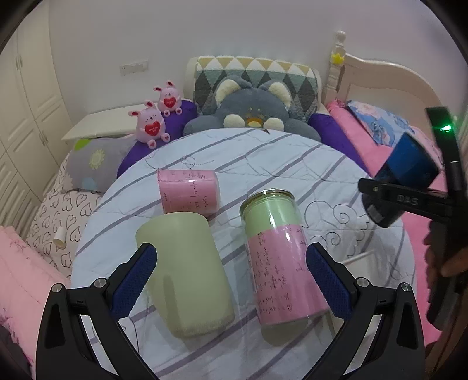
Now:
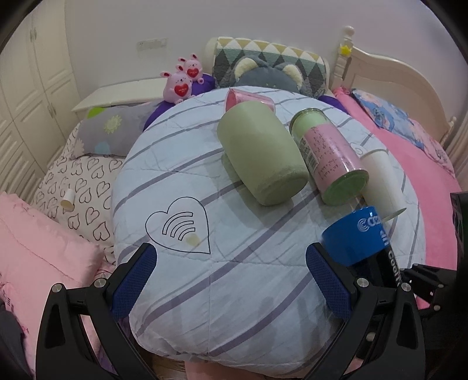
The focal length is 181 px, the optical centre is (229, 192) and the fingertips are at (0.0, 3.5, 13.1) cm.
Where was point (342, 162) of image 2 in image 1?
[282, 304]
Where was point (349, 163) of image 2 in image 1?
[291, 307]
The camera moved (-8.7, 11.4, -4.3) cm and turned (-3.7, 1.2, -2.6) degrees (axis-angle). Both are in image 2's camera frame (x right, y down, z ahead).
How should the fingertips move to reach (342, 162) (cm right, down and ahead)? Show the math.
Match in image 1: (282, 304)
Lens distortion: too large to triangulate
Estimated depth ≈ 16.6 cm
Right of the camera ≈ 12.1 cm
Down from the camera ≈ -3.2 cm
Offset = (right, down, depth) - fingertips = (12.1, -3.2, 16.6) - (0.0, 3.5, 13.1) = (12.1, -6.7, 3.5) cm
Between the fingers? no
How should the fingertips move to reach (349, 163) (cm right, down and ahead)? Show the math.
Match in image 1: (291, 307)
Lens distortion: too large to triangulate
Estimated depth ≈ 16.2 cm
Right of the camera ≈ 12.9 cm
Down from the camera ≈ -3.1 cm
Offset = (right, down, depth) - fingertips = (12.9, -3.1, 16.2) - (0.0, 3.5, 13.1) = (12.9, -6.6, 3.1) cm
Between the fingers? no
